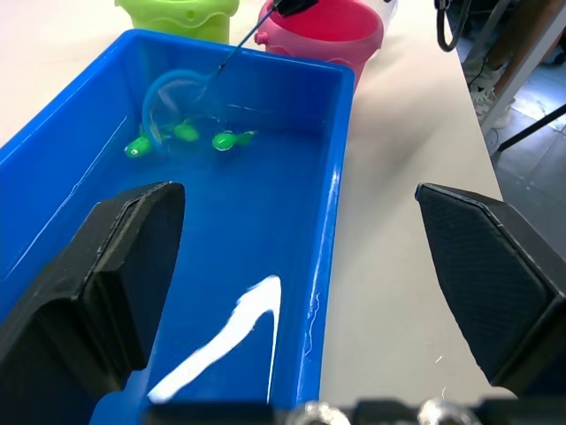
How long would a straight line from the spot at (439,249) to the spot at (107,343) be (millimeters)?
about 78 millimetres
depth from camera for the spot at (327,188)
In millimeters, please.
about 195 millimetres
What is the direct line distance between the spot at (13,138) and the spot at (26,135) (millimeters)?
about 6 millimetres
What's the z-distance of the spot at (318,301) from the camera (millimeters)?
about 152 millimetres
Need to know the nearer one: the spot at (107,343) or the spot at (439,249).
the spot at (107,343)
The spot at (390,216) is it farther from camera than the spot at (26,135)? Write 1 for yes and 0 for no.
1
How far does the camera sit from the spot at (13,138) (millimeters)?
about 194 millimetres
